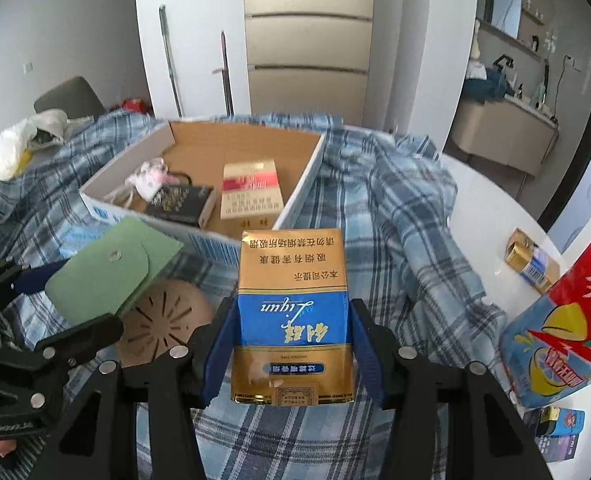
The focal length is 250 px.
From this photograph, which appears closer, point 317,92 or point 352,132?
point 352,132

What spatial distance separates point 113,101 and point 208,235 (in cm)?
345.4

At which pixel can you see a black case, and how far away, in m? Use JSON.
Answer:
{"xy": [180, 203], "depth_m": 0.220}

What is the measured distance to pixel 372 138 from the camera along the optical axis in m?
0.291

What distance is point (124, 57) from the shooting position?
1980mm

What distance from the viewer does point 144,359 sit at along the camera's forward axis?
12.9 cm

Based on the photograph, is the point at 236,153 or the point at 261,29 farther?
the point at 261,29

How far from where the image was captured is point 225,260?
192 millimetres

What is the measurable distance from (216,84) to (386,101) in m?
1.125

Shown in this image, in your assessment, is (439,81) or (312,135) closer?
(312,135)

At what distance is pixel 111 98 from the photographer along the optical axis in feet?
6.985

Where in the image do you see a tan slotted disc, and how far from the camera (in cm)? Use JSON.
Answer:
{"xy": [163, 322], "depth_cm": 15.0}

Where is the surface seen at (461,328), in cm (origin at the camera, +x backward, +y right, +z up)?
(-12.4, 10.2, -5.5)

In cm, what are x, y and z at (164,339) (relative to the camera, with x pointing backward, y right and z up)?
(-14.3, -8.7, -6.6)

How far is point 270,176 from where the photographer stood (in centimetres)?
24.6

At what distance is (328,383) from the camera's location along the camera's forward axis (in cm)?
9.4

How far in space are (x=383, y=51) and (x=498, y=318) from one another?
5.236ft

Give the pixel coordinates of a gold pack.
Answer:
(533, 264)

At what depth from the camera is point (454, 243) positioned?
221 mm

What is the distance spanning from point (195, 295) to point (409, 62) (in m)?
1.417
